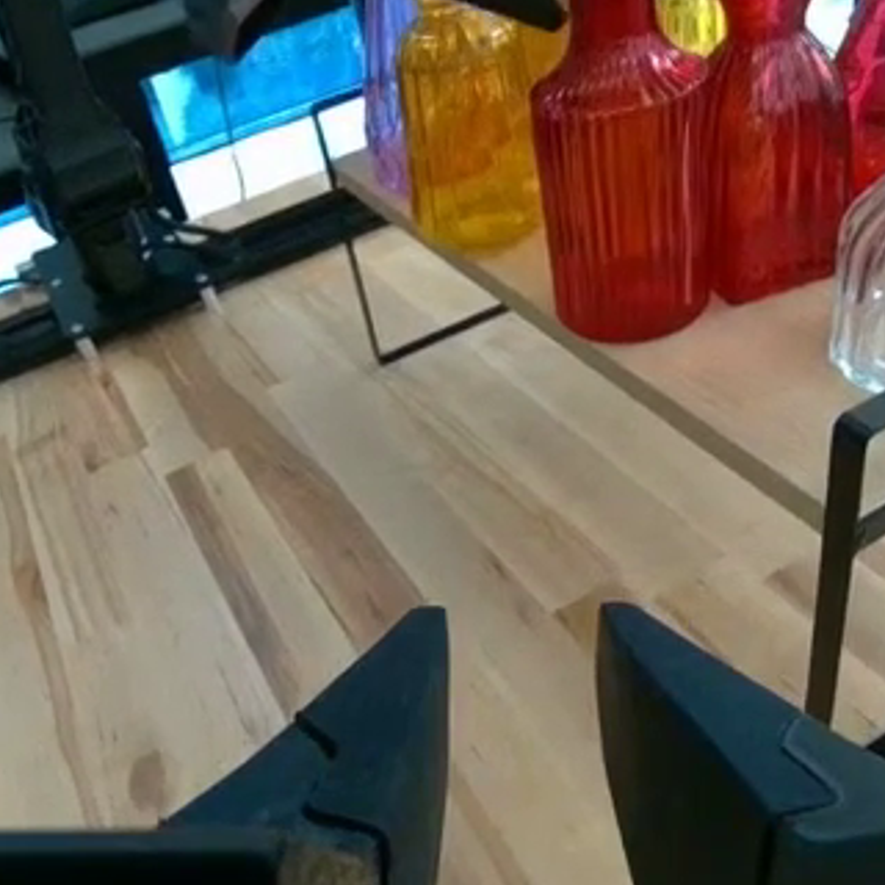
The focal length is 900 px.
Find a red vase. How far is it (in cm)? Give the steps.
Location: (618, 100)
Opposite edges: (541, 167), (705, 163)
Apparent size = √((705 - 541)² + (167 - 163)²) = 164 px
Physical size ≈ 5.5 cm
Depth = focal length × physical size / apparent size = 900 × 5.5 / 164 = 30.2 cm
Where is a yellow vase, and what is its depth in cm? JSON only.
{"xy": [463, 56], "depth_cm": 36.7}
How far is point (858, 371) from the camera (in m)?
0.29
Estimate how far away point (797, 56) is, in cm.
30.2
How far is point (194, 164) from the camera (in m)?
1.14
